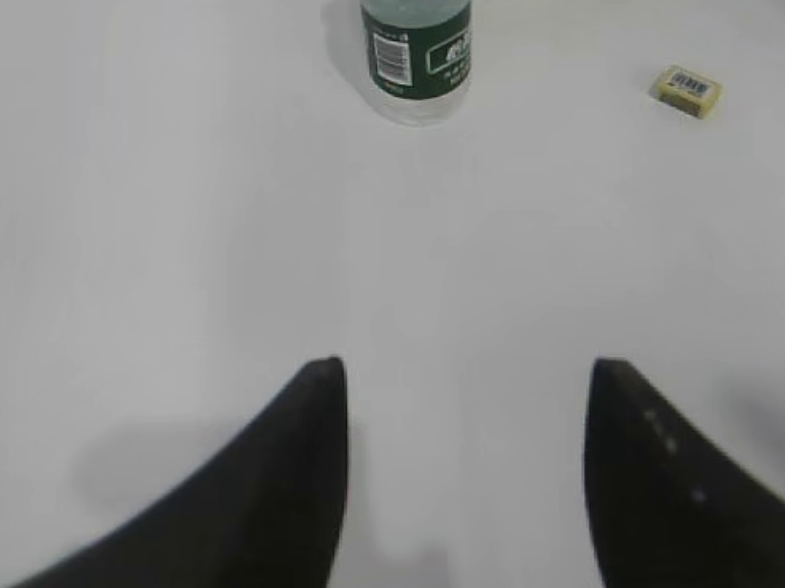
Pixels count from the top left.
[request] the small yellow eraser near 682,90, width
Answer in a sentence.
[reply] A grasp on the small yellow eraser near 682,90 requires a jaw opening of about 2.4 centimeters.
[request] What is the maximum extent of the small yellow eraser near 682,90? Answer in a sentence.
[reply] In the real world, the longest dimension of the small yellow eraser near 682,90 is about 3.4 centimeters.
